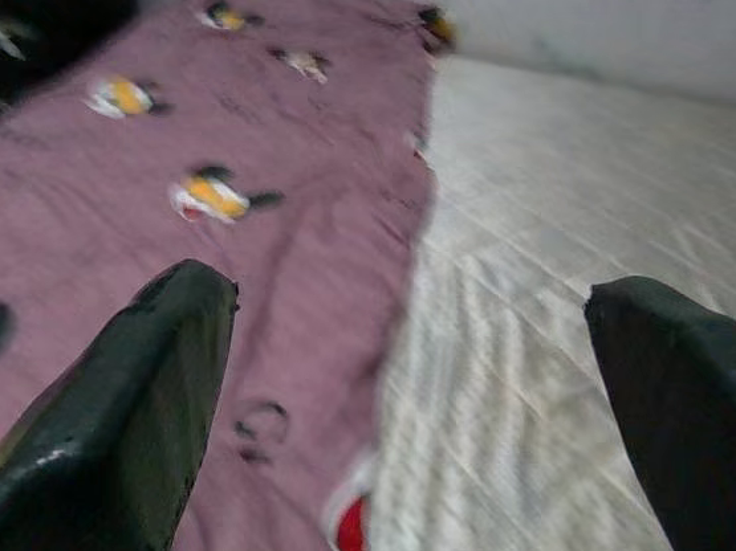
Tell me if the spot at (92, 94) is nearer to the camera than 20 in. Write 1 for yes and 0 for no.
0
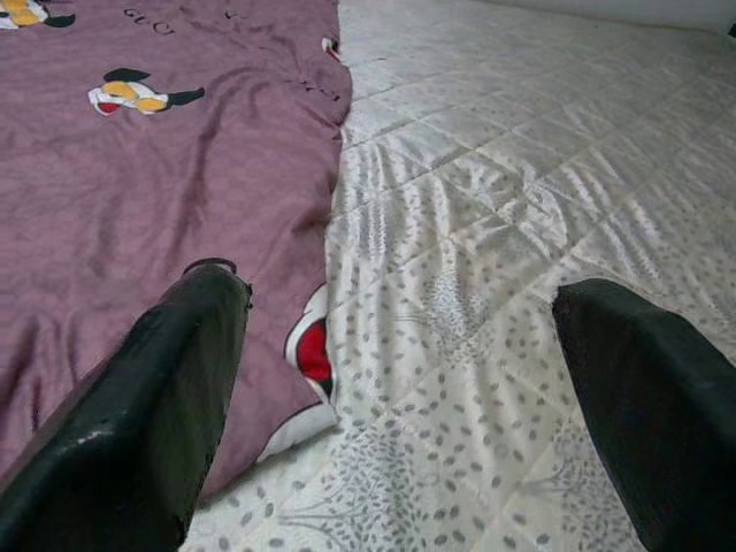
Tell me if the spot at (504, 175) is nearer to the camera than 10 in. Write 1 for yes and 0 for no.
0
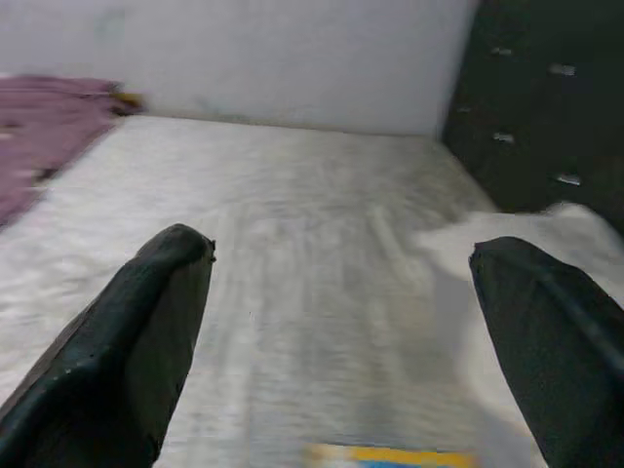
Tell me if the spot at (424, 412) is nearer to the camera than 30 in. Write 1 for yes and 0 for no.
1
